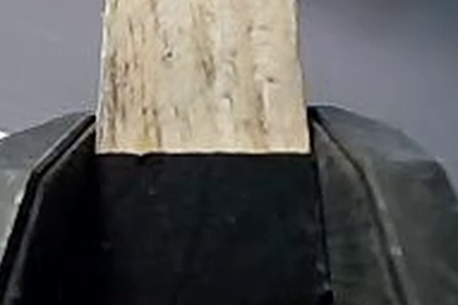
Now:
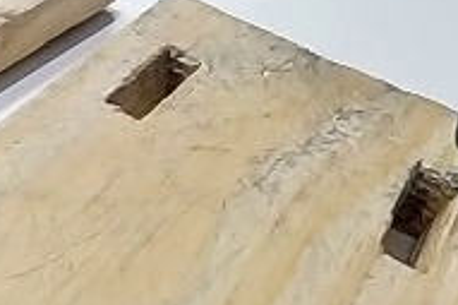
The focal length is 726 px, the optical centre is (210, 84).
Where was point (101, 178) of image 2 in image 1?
out of view
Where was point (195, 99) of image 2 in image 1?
out of view
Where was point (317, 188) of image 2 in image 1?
out of view
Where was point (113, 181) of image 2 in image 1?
out of view
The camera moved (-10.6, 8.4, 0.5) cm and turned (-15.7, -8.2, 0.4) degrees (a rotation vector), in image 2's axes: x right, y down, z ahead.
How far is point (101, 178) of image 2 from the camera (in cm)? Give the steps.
Match in image 1: out of view, so can't triangulate
Estimated depth ≈ 19.0 cm
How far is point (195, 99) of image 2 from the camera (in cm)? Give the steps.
Match in image 1: out of view, so can't triangulate
Estimated depth ≈ 21.8 cm
